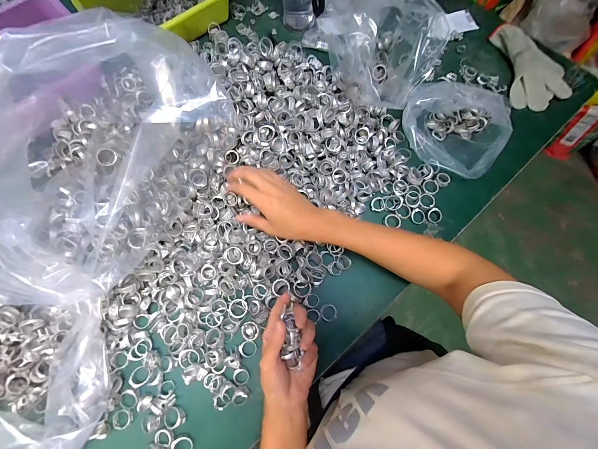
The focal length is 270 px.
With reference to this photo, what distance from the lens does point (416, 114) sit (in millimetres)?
442

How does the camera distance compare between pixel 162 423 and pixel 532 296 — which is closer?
pixel 532 296

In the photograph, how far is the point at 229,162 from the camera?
42.4 centimetres

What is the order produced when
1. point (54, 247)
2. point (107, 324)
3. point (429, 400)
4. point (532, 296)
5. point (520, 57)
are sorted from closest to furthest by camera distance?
point (429, 400)
point (532, 296)
point (54, 247)
point (107, 324)
point (520, 57)

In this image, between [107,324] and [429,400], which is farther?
[107,324]

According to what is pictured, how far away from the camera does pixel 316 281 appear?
1.344ft

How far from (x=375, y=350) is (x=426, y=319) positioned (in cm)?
66.3

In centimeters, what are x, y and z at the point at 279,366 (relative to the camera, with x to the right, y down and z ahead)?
(-2.3, 16.4, 31.1)

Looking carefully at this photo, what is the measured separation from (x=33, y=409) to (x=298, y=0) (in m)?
0.808

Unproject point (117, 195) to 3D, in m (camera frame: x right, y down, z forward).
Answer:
(-0.239, -0.038, 0.354)

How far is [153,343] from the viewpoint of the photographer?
392 millimetres

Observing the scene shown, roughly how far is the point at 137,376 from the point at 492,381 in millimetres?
431

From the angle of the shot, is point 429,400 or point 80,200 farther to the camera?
point 80,200

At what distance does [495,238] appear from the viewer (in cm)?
131.4

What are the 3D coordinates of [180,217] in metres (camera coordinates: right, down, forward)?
(-0.176, -0.011, 0.400)

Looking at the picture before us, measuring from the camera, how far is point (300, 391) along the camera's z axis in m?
0.322

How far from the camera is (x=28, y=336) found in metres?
0.369

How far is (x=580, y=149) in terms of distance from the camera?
1375mm

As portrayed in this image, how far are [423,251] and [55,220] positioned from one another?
0.470 meters

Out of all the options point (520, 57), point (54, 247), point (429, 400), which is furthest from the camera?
point (520, 57)

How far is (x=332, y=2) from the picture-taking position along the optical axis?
58.6 centimetres

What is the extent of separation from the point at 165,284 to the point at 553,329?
1.437 feet

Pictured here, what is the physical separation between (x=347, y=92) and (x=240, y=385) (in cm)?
49.9
